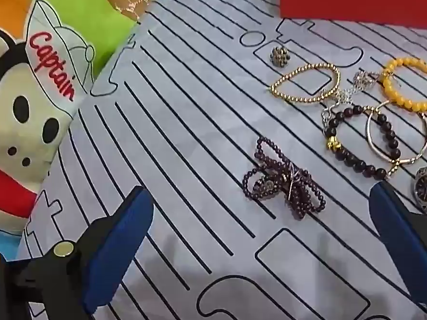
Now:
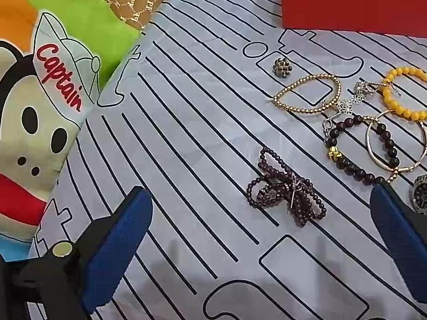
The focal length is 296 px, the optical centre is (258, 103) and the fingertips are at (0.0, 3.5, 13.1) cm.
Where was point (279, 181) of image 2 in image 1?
[276, 172]
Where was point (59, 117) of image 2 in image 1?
[51, 106]
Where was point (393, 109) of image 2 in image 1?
[393, 99]
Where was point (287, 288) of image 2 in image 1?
[284, 283]
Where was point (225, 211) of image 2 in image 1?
[219, 203]
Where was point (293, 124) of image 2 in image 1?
[291, 114]
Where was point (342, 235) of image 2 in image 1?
[342, 229]
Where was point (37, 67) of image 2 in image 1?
[30, 55]
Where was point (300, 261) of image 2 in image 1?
[298, 256]
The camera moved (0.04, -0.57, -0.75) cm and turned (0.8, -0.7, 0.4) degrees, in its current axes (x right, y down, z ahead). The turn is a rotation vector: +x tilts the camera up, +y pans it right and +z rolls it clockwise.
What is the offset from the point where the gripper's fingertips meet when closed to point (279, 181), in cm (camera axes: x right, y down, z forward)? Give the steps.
Same point in image 1: (276, 172)
Lens distortion: small
Corrected for the turn = (276, 172) rotated by (-0.8, 0.7, -0.4) degrees = (280, 176)
Parallax in y = 176 − 181 = -5 px, too small to triangulate
Estimated depth ≈ 21.3 cm
Right of the camera ≈ 1.6 cm
Down from the camera ≈ 5.8 cm
Offset = (right, down, depth) − fingertips = (1.6, 5.8, 21.3) − (0.0, 3.5, 13.1) = (1.6, 2.3, 8.2) cm
Between the fingers? no
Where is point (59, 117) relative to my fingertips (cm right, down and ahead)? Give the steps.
Same point in image 1: (51, 106)
Lens distortion: too large to triangulate
Estimated depth ≈ 25.0 cm
Right of the camera ≈ -20.1 cm
Down from the camera ≈ 1.4 cm
Offset = (right, down, depth) − fingertips = (-20.1, 1.4, 25.0) − (0.0, 3.5, 13.1) = (-20.1, -2.1, 11.9) cm
Between the fingers? no
